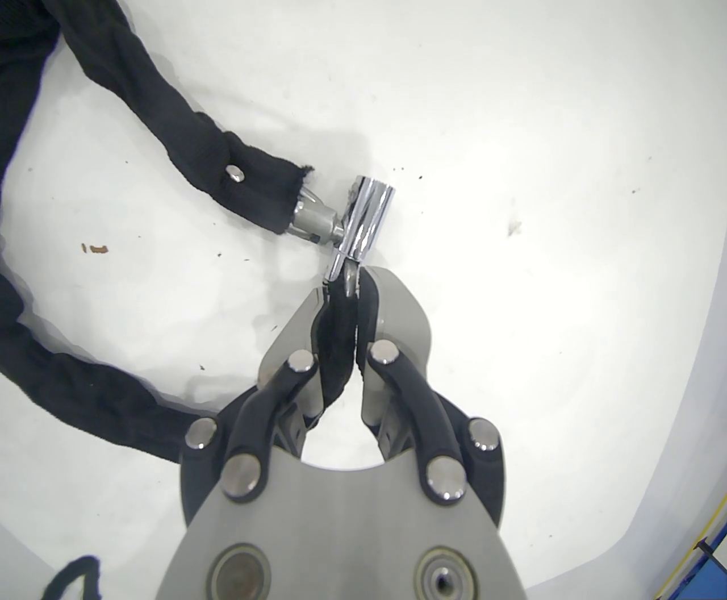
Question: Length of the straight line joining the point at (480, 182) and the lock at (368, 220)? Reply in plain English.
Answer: A straight line from the point at (480, 182) to the lock at (368, 220) would be 69mm long.

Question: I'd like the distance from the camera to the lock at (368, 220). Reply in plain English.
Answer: From where the picture was taken, the lock at (368, 220) is about 112mm away.

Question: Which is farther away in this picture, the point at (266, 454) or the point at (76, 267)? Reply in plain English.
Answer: Between the point at (76, 267) and the point at (266, 454), the one that lies farther from the camera is the point at (76, 267).

